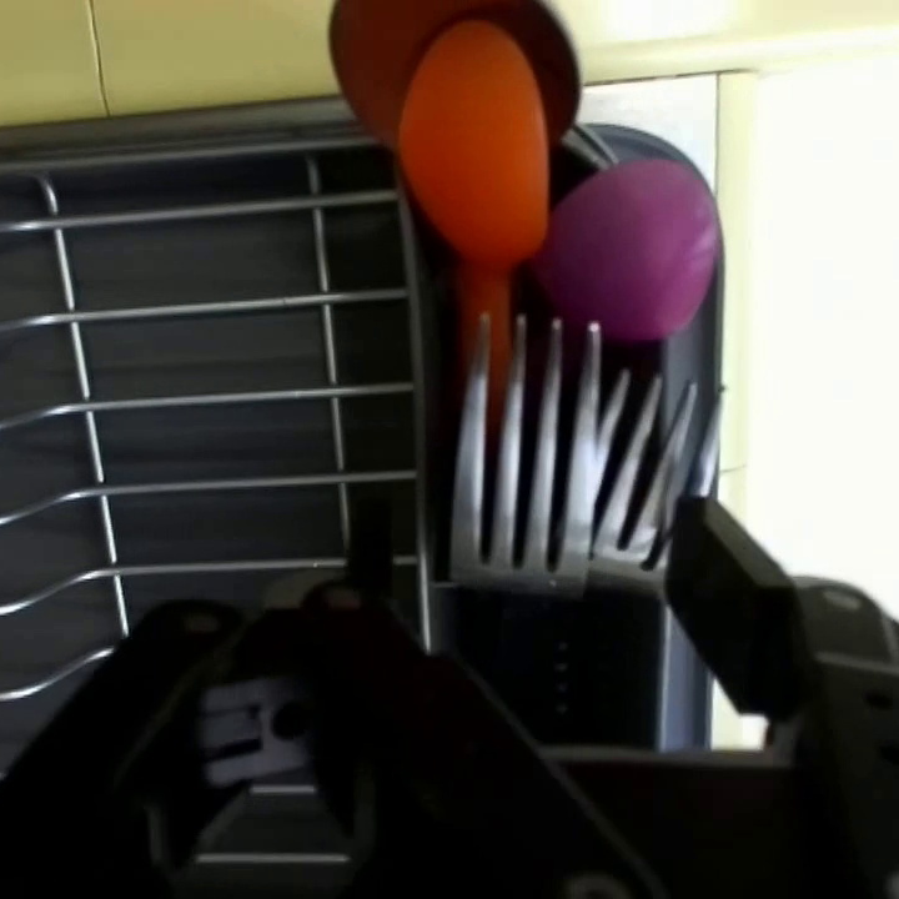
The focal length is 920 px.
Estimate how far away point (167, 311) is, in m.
0.307
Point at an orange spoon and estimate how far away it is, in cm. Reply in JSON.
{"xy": [478, 149], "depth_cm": 16.2}
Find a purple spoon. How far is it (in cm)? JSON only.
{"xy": [636, 250], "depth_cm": 16.7}
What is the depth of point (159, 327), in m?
0.311
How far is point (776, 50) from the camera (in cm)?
30.9
